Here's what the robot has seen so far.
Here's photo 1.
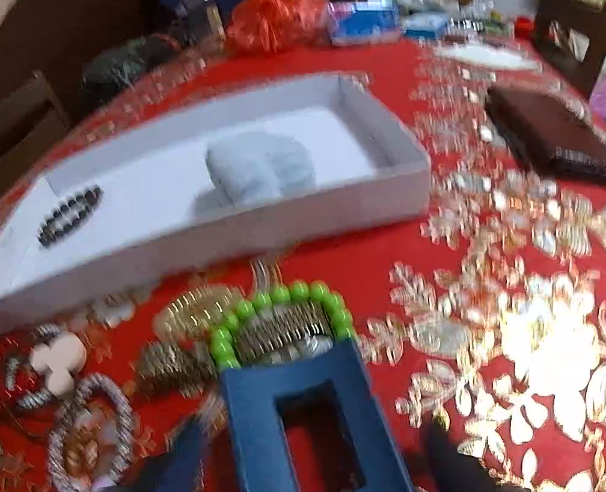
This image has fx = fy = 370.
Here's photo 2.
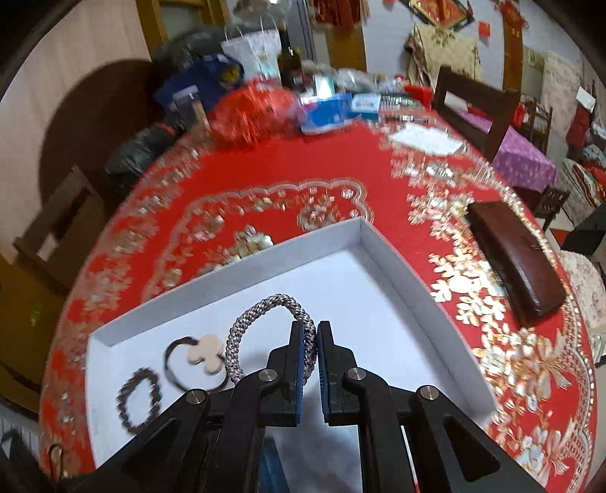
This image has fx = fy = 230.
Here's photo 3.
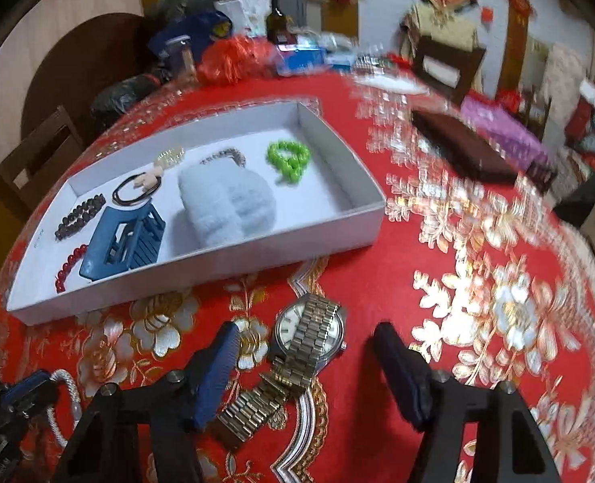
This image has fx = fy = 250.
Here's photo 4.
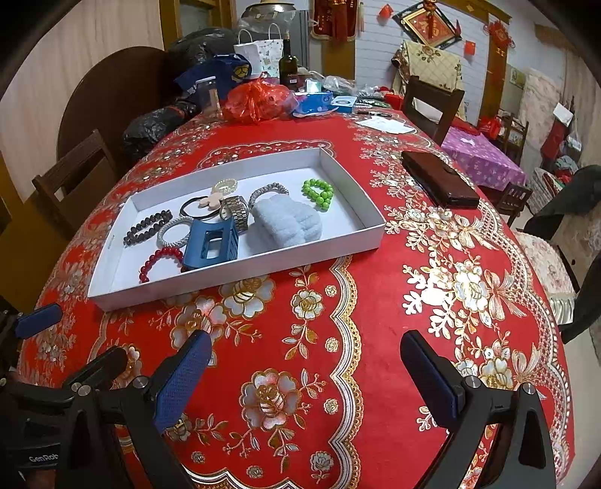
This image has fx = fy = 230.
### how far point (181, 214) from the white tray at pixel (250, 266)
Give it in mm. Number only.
169

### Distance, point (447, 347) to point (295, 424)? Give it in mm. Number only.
142

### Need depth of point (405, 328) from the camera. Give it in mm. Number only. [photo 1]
155

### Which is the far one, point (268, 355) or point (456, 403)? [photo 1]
point (268, 355)

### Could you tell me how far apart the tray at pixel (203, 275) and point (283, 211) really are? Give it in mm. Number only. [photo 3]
76

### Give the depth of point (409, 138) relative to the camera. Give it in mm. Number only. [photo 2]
393

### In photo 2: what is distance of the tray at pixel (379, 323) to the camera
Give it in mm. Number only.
185

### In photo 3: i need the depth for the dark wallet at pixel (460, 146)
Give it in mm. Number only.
221

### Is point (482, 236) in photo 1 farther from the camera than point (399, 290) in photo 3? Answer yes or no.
Yes

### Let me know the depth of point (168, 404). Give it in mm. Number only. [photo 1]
145

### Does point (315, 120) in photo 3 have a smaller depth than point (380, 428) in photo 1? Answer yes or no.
No

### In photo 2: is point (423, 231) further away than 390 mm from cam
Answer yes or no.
No

